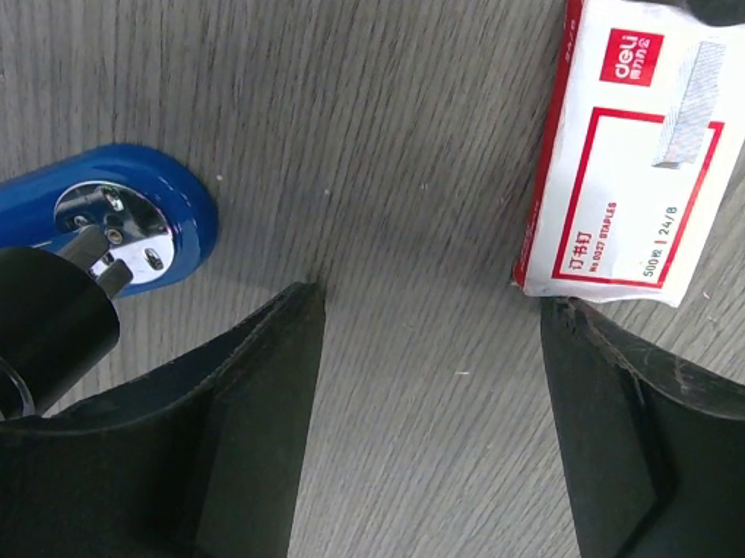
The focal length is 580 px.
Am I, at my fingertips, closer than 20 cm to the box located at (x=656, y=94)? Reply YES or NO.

YES

